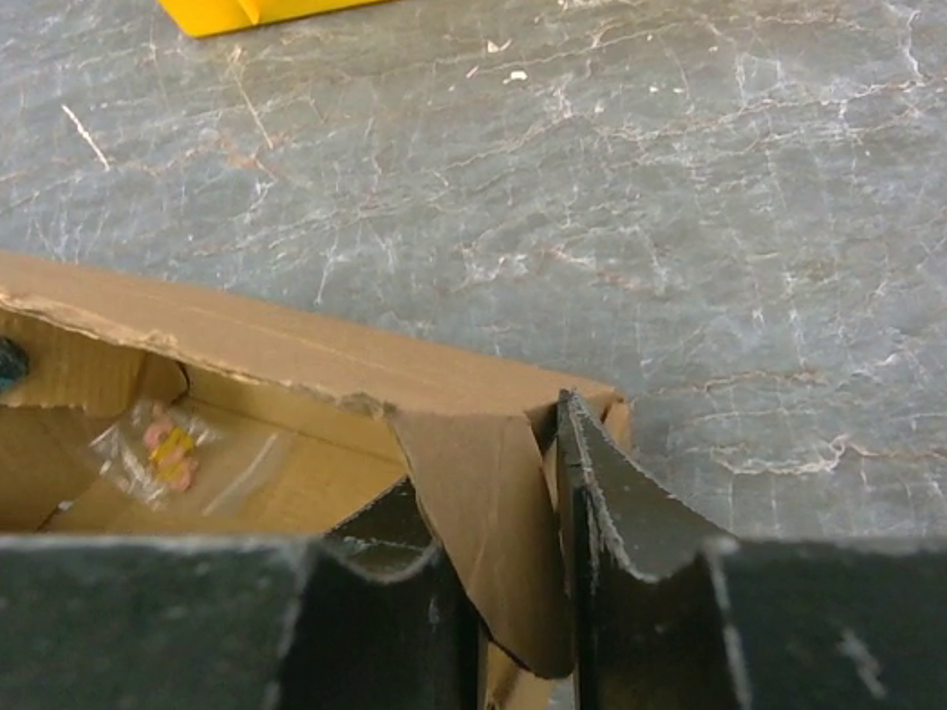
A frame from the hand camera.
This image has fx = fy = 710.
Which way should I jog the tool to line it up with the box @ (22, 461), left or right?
left
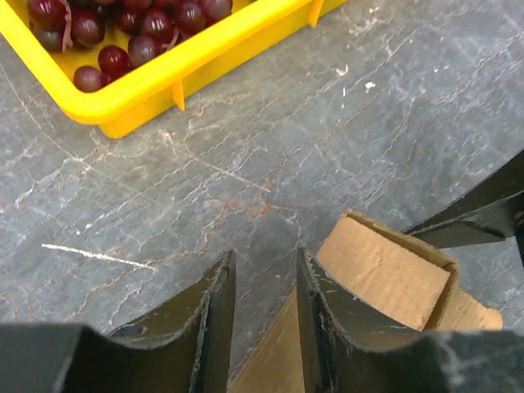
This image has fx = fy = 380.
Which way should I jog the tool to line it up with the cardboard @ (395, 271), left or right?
right
